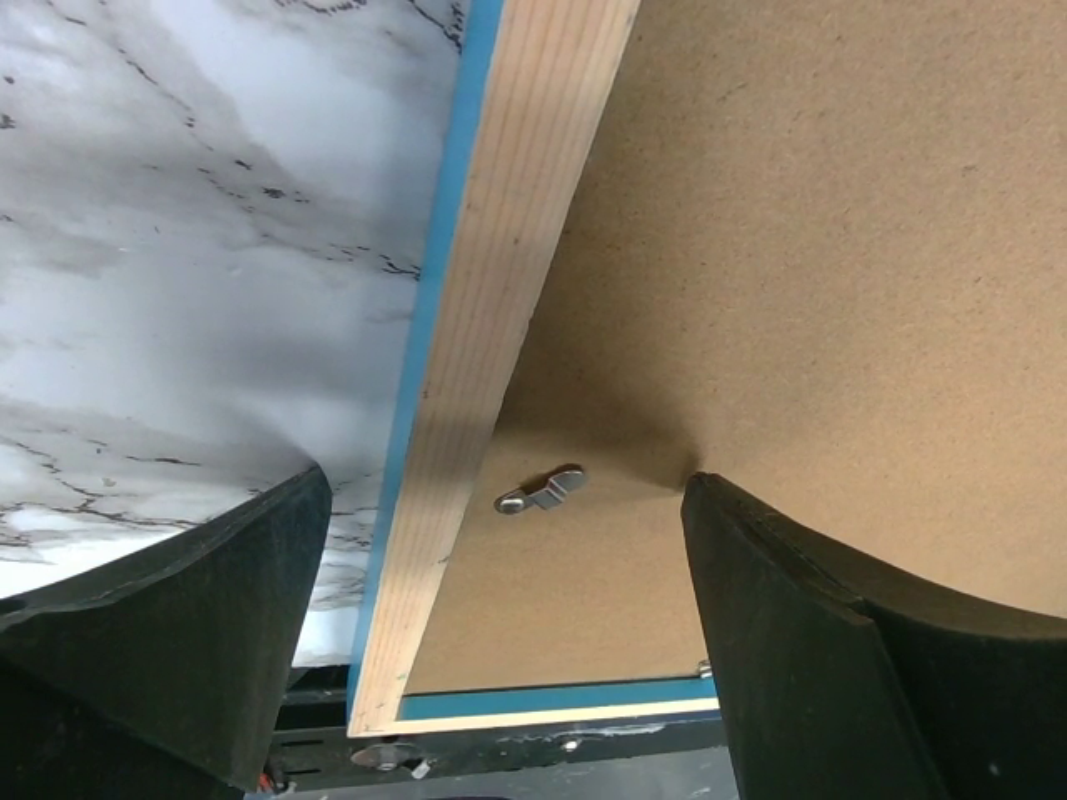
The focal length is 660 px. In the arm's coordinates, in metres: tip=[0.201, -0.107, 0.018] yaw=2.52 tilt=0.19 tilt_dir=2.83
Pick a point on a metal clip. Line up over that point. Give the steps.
Metal clip: pixel (569, 479)
Going straight down, the gripper lands at: (509, 486)
Offset right in the image ≈ 0.014 m
Offset up in the image ≈ 0.000 m
Image right, in the arm's axes = (cos(yaw), sin(yaw)) = (cos(2.52), sin(2.52)) = (-0.813, 0.582)
Image up, in the arm's axes = (-sin(yaw), cos(yaw)) = (-0.582, -0.813)
Move = offset right × image right + offset up × image up = 0.014 × (-0.813, 0.582) + 0.000 × (-0.582, -0.813) = (-0.011, 0.008) m
New position = tip + move = (0.201, -0.107) + (-0.011, 0.008) = (0.190, -0.099) m
Distance to move = √((-0.011)² + 0.008²) = 0.014 m
Already lined up (within 0.02 m)? 0.014 < 0.02, so yes
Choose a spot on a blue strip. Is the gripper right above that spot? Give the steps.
Blue strip: pixel (484, 40)
Going straight down, the gripper lands at: (509, 486)
Offset right in the image ≈ 0.000 m
Offset up in the image ≈ 0.095 m
Image right, in the arm's axes = (cos(yaw), sin(yaw)) = (cos(2.52), sin(2.52)) = (-0.813, 0.582)
Image up, in the arm's axes = (-sin(yaw), cos(yaw)) = (-0.582, -0.813)
Move = offset right × image right + offset up × image up = 0.000 × (-0.813, 0.582) + 0.095 × (-0.582, -0.813) = (-0.055, -0.077) m
New position = tip + move = (0.201, -0.107) + (-0.055, -0.077) = (0.146, -0.184) m
Distance to move = √((-0.055)² + (-0.077)²) = 0.095 m
Lined up (within 0.02 m)? 0.095 ≥ 0.02, so no
